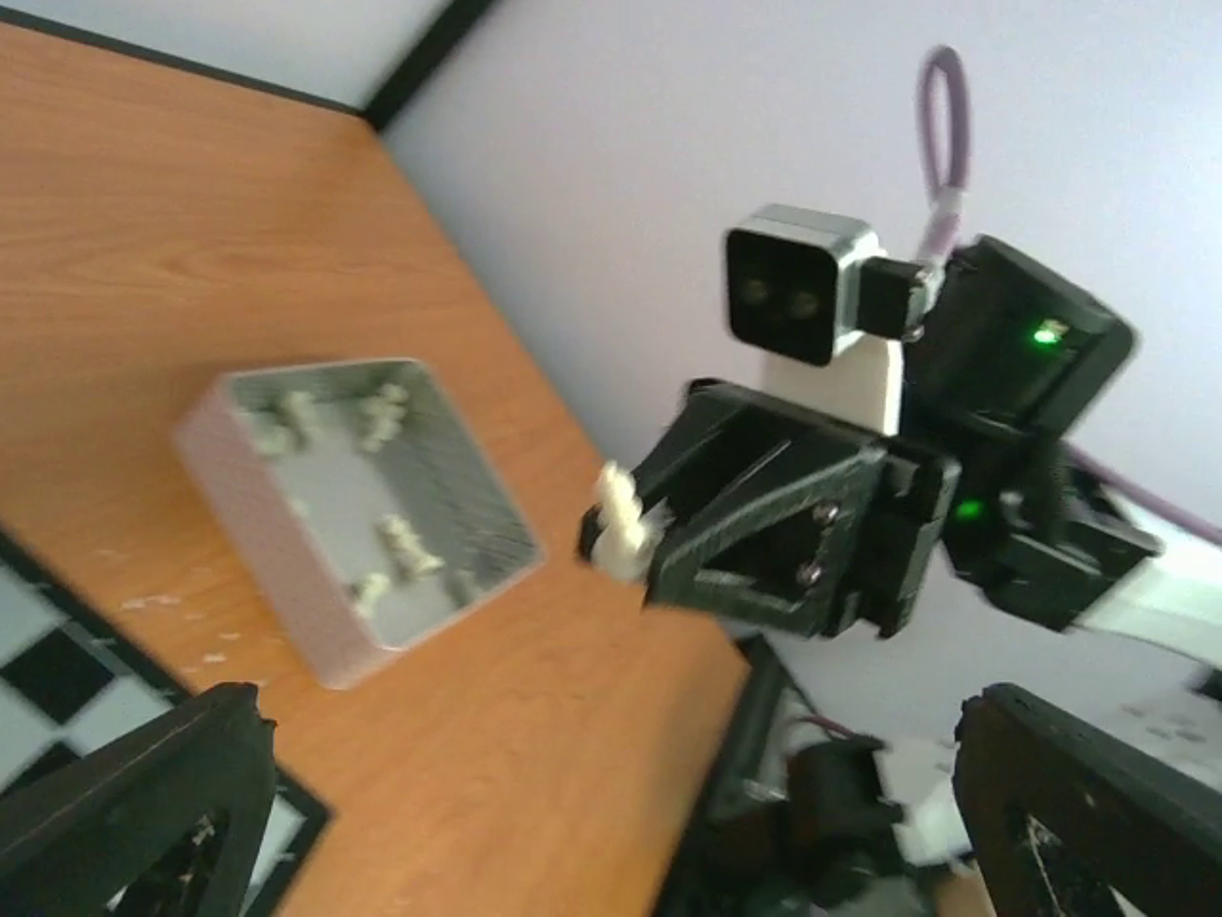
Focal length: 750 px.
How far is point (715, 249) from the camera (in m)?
0.751
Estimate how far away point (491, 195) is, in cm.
82.2
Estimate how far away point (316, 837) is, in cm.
32.4
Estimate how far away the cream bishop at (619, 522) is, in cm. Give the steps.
Actual size ≈ 1.4 cm
Edge pixels: (600, 521), (653, 524)
Apparent size = √((653 − 600)² + (524 − 521)²) = 53 px
Depth = focal length × actual size ÷ apparent size = 750 × 1.4 ÷ 53 = 19.8 cm
